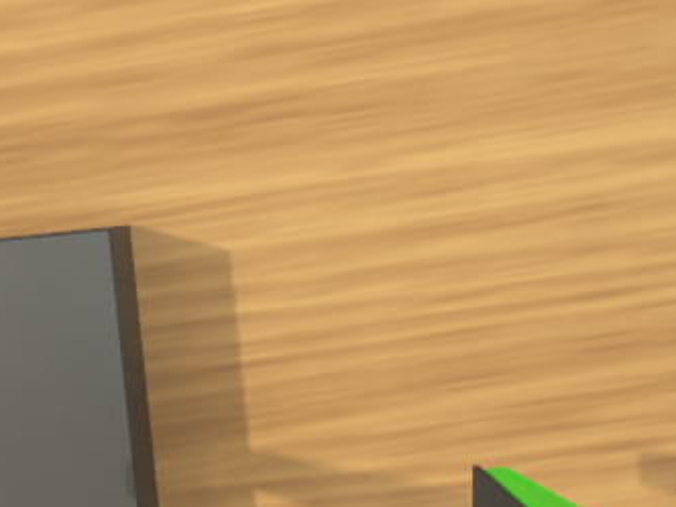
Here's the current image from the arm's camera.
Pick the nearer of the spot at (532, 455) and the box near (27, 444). box near (27, 444)
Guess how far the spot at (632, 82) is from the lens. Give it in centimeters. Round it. 25
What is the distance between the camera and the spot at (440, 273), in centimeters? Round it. 24
